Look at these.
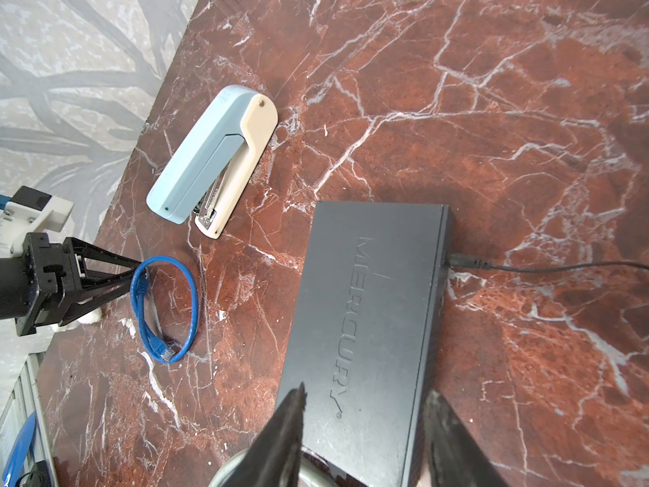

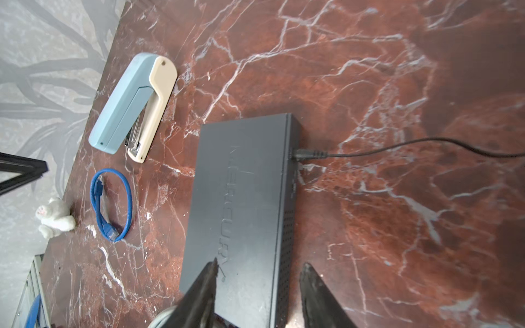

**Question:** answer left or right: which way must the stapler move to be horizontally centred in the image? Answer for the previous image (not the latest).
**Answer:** right

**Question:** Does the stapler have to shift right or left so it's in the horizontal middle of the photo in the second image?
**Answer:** right

